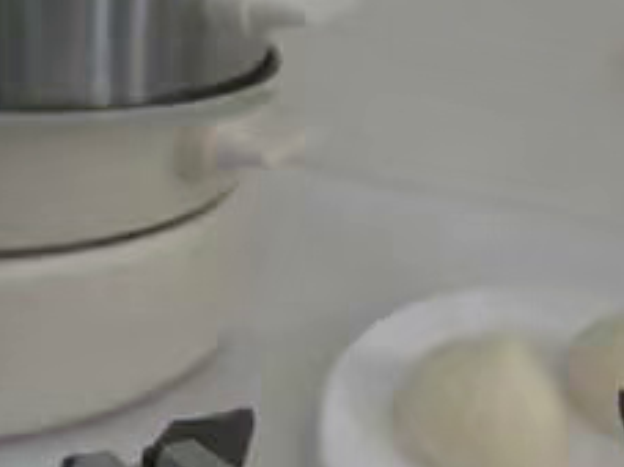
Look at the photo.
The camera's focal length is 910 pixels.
The image puts the surface at (520, 6) at a depth of 65.7 centimetres.
In the depth comparison of the surface at (471, 72) and the surface at (94, 336), the closer one is the surface at (94, 336).
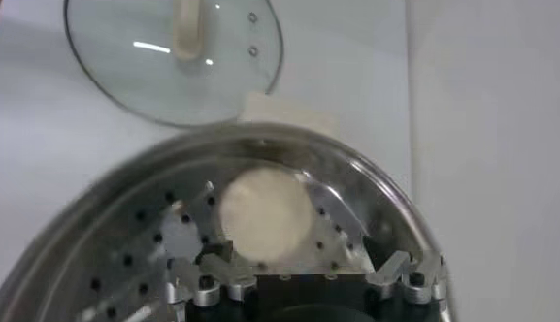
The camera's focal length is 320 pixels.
The image puts the surface at (504, 103) at a depth of 42.6 centimetres.
In the depth comparison of the tray at (303, 264) and the surface at (353, 30), the closer one is the tray at (303, 264).
